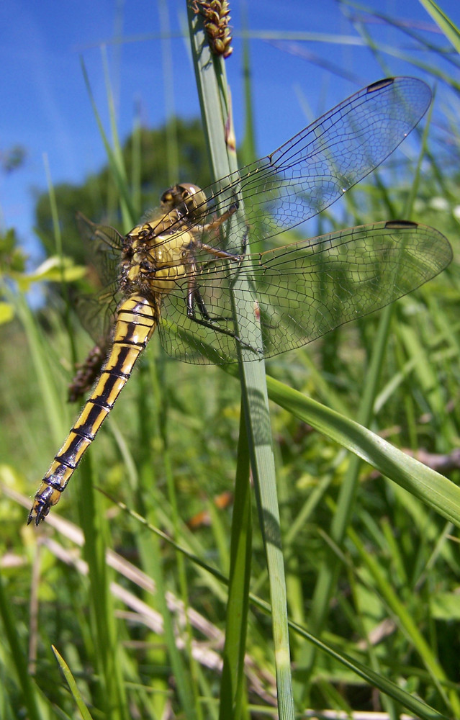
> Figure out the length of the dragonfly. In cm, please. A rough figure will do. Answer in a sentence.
The longest measurement of the dragonfly is around 7 centimeters.
